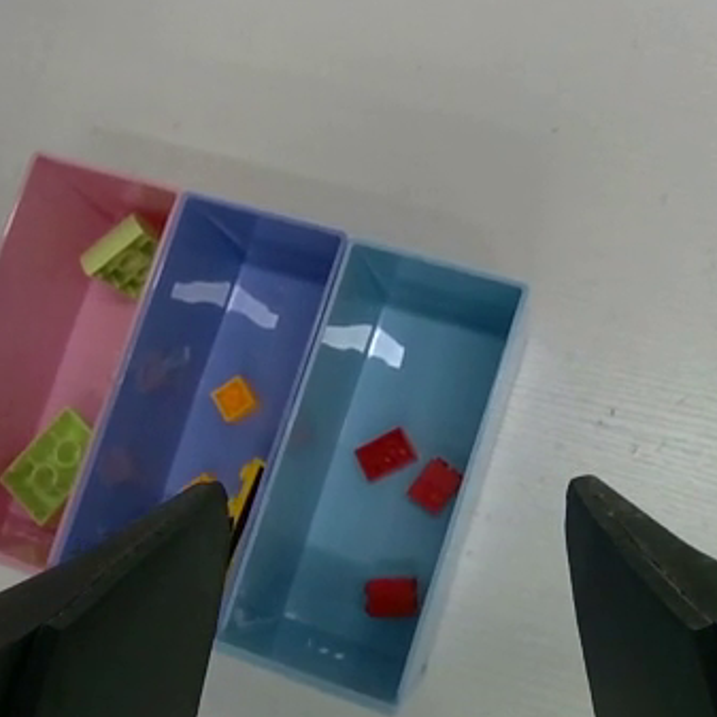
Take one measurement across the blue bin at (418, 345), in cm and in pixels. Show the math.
Real size ≈ 16.6 cm
Edge pixels: (309, 682), (437, 265)
Apparent size = √((437 - 309)² + (682 - 265)²) = 436 px
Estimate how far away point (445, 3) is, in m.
0.422
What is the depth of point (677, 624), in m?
0.083
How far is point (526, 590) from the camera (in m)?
0.370
